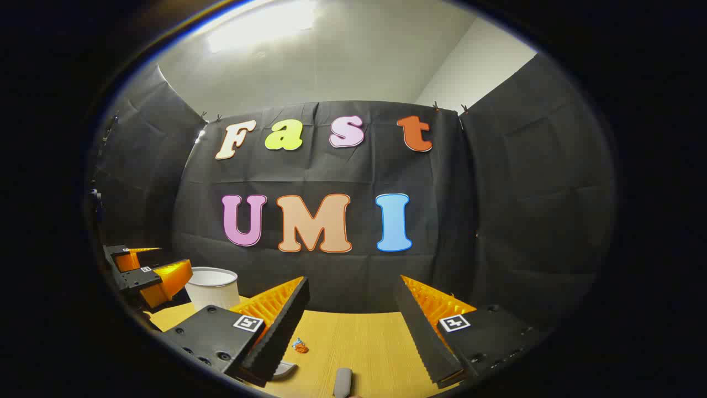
Query: depth of the spot at (447, 139)
[a] 1.816 metres
[b] 1.239 metres
[c] 0.845 metres
[d] 2.662 metres
Result: c
Query: From this vantage point, how far off is the trash at (300, 346)?
[a] 1.710 metres
[b] 0.811 metres
[c] 0.384 metres
[d] 3.606 metres
Result: c
Query: If I'm looking through this camera, how far away is the spot at (333, 113)?
[a] 0.948 metres
[b] 0.579 metres
Result: a
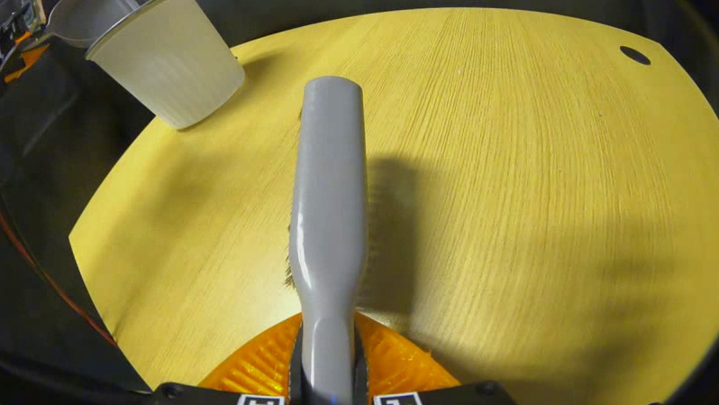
Query: depth of the spot at (151, 299)
[a] 0.541 metres
[b] 0.196 metres
[c] 0.326 metres
Result: b
Query: From this vantage point, how far off is the yellow table at (517, 186)?
[a] 0.651 metres
[b] 0.320 metres
[c] 1.326 metres
[d] 0.157 metres
Result: d
Query: If I'm looking through this camera, how far away is the bin at (170, 64)?
[a] 0.055 metres
[b] 0.249 metres
[c] 0.116 metres
Result: b
